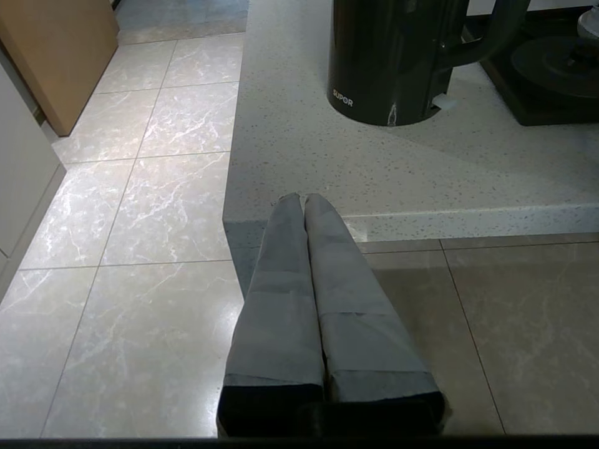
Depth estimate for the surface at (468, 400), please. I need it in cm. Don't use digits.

One hundred twenty centimetres.

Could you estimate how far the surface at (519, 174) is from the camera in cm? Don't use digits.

Forty-four centimetres.

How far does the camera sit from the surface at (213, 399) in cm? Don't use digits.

One hundred thirty-nine centimetres.

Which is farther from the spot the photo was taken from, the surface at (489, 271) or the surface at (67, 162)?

The surface at (67, 162).

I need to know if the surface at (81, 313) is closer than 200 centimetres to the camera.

Yes.

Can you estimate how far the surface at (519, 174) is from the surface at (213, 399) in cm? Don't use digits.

One hundred twenty-eight centimetres.

